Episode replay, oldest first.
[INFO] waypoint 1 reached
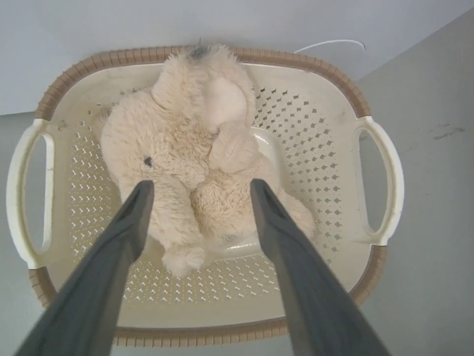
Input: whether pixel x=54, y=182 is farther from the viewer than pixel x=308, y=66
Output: nope
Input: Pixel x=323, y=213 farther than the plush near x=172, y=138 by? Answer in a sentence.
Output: Taking the plush near x=172, y=138 as the reference, pixel x=323, y=213 is farther away by 10.2 cm.
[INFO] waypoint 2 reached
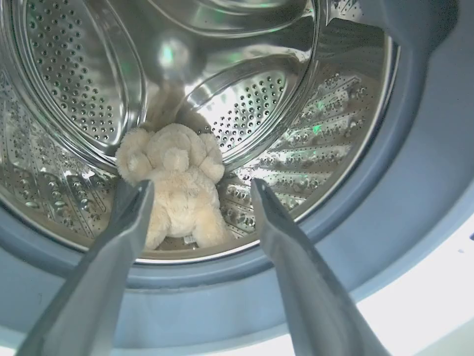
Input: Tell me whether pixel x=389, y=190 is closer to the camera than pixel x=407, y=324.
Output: yep
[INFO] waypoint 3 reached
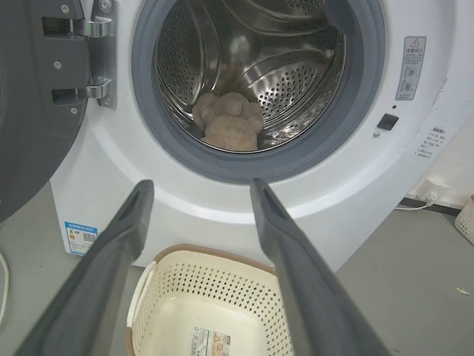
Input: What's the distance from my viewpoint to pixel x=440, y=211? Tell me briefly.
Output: Pixel x=440, y=211 is at a depth of 123.6 cm.
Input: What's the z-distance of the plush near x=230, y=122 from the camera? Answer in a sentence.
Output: In camera coordinates, the plush near x=230, y=122 has a depth of 60.5 cm.
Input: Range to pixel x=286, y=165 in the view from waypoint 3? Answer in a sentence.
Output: Looking through the camera, pixel x=286, y=165 in the view from waypoint 3 is about 41.7 cm away.
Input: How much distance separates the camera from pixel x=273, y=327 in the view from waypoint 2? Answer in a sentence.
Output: Along the camera's viewing axis, pixel x=273, y=327 in the view from waypoint 2 is 20.2 cm out.
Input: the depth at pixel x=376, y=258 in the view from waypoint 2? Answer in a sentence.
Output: The camera is separated from pixel x=376, y=258 in the view from waypoint 2 by 19.2 cm.
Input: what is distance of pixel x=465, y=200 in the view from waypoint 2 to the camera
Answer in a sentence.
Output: Pixel x=465, y=200 in the view from waypoint 2 lies at roughly 14.8 cm from the camera.
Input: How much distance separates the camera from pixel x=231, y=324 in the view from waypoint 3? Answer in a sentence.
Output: Pixel x=231, y=324 in the view from waypoint 3 lies at roughly 54.3 cm from the camera.
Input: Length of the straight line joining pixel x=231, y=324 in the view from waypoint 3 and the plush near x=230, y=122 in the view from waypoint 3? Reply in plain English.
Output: Straight-line distance, pixel x=231, y=324 in the view from waypoint 3 to the plush near x=230, y=122 in the view from waypoint 3: 47.2 cm.
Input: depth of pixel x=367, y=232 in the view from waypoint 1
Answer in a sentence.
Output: The scene depth at pixel x=367, y=232 in the view from waypoint 1 is 23.9 cm.
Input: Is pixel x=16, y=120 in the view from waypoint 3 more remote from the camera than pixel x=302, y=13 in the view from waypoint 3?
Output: nope
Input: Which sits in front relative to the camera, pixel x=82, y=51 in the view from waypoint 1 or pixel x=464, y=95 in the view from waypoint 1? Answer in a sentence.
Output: Looking at pixel x=82, y=51 in the view from waypoint 1 and pixel x=464, y=95 in the view from waypoint 1, the camera sits closer to pixel x=82, y=51 in the view from waypoint 1.
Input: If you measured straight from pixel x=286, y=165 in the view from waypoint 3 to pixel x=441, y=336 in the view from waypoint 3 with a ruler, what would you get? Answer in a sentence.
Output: Pixel x=441, y=336 in the view from waypoint 3 lies at a distance from pixel x=286, y=165 in the view from waypoint 3 of about 71.3 cm.
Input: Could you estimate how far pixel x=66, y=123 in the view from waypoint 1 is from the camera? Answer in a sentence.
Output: The range from the camera to pixel x=66, y=123 in the view from waypoint 1 is 20.2 cm.
